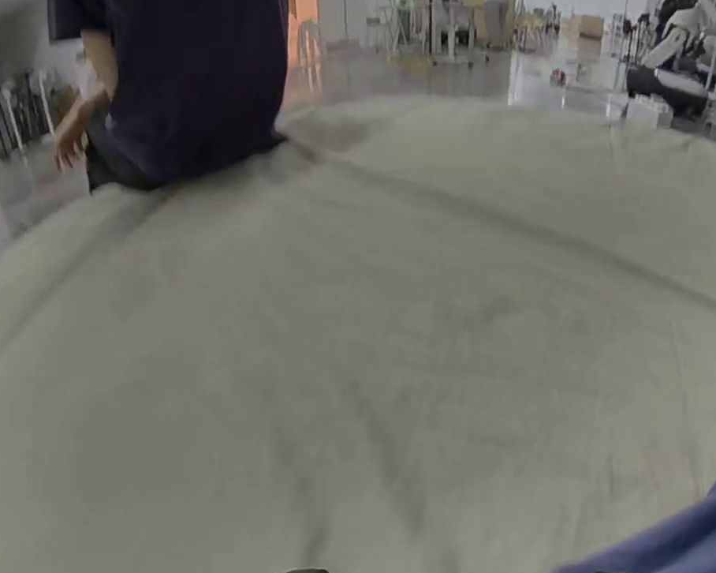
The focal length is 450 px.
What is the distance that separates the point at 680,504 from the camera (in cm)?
16.3

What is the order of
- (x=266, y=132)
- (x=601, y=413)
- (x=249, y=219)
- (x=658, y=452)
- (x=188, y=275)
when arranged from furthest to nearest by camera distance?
1. (x=266, y=132)
2. (x=249, y=219)
3. (x=188, y=275)
4. (x=601, y=413)
5. (x=658, y=452)

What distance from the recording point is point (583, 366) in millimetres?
253

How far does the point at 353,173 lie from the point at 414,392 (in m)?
0.39

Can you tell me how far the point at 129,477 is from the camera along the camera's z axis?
235 mm

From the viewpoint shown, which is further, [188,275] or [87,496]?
[188,275]

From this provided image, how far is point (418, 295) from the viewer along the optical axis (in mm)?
335

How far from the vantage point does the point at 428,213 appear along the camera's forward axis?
45.2 centimetres

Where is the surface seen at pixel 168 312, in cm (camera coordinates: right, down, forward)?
(-16.2, 1.6, 36.8)

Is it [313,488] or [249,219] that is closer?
[313,488]

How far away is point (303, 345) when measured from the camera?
0.31m

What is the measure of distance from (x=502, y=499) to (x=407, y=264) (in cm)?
22.2

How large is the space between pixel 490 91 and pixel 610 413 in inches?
156.57

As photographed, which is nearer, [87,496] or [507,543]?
[507,543]

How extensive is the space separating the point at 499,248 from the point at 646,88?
3.80m

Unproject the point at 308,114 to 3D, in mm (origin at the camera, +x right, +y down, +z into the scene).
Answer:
(-117, -371, 941)

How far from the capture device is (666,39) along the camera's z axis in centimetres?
287.1

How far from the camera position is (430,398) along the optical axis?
0.822ft

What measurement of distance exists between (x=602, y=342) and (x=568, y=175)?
1.090ft

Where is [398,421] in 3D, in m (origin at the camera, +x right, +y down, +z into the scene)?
(0.021, 0.075, 0.240)

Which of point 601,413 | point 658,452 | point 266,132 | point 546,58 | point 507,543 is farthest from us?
point 546,58

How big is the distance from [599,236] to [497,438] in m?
0.27

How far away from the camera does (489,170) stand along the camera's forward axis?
1.805 feet
